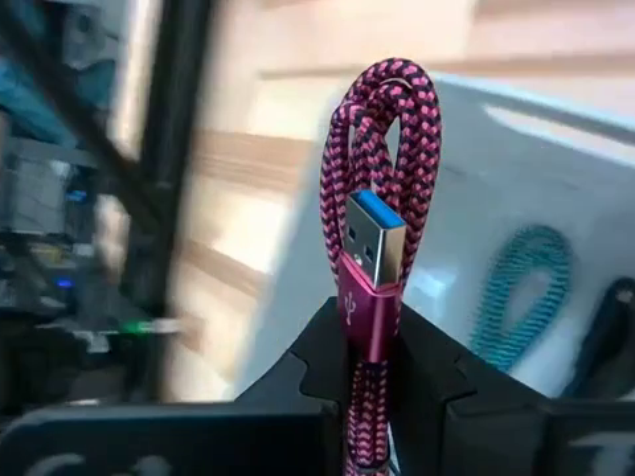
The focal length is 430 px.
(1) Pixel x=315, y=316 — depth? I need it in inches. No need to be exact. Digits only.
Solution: 4
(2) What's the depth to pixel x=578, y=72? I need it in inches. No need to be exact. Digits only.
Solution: 6
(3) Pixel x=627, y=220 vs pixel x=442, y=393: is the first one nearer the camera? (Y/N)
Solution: N
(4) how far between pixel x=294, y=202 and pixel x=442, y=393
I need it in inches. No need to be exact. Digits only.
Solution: 8
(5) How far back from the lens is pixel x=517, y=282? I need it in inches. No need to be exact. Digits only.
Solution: 7
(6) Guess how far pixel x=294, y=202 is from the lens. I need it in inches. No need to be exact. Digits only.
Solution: 10
